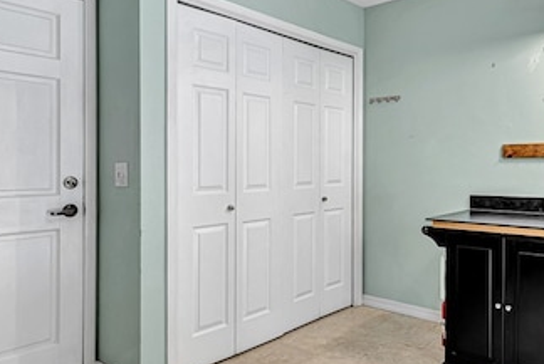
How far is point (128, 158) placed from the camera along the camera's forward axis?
2.61 meters

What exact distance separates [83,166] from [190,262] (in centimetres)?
79

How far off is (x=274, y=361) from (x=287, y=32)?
2.19m

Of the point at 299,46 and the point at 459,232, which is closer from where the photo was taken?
the point at 459,232

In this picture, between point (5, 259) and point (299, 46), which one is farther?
point (299, 46)

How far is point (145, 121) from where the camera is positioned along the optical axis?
254 centimetres

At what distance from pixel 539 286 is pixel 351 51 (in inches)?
93.4

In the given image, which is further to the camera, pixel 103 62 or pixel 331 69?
pixel 331 69

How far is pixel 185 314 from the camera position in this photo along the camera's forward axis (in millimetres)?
2771

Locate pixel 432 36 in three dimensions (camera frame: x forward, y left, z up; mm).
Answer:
(3243, -1236, 1126)

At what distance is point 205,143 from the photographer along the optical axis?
9.30 ft

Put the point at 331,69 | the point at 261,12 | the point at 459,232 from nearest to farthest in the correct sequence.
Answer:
the point at 459,232 → the point at 261,12 → the point at 331,69

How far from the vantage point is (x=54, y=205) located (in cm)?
274

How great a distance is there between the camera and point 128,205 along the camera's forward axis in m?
2.63

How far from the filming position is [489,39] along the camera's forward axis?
9.46ft

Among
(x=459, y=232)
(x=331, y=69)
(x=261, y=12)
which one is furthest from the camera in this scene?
(x=331, y=69)

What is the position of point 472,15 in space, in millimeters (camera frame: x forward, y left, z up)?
(2981, -1447, 1206)

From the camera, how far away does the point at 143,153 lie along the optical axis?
99.7 inches

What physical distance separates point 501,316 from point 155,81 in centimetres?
226

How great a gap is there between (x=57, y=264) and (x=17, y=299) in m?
0.23

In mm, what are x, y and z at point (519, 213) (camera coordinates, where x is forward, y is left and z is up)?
(2662, -1630, -213)

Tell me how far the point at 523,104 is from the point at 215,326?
244 cm

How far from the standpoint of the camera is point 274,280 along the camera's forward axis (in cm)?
322
